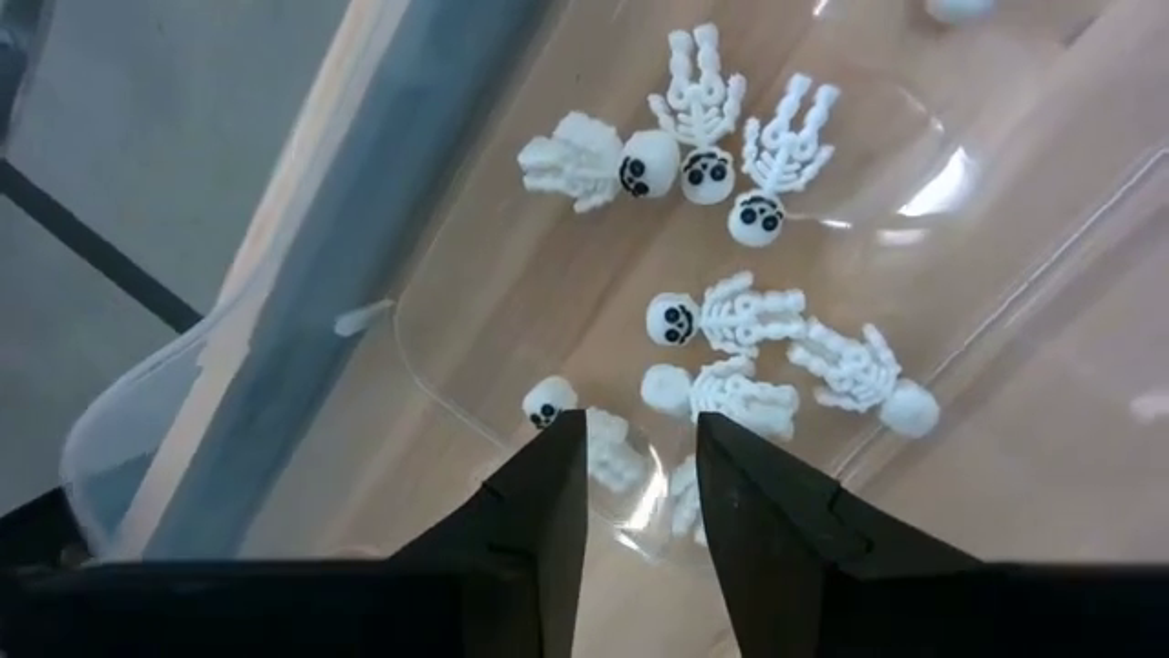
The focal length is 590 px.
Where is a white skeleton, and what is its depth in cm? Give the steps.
Pixel: (859, 368)
Endpoints: (810, 320), (905, 435)
Span in pixels = √((905 - 810)² + (435 - 320)²) = 149 px
True span ≈ 3.4 cm
Distance = focal length × true span / span in pixels = 590 × 3.4 / 149 = 13.5 cm
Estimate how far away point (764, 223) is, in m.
0.125
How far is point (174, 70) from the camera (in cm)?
111.1
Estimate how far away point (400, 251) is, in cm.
15.2
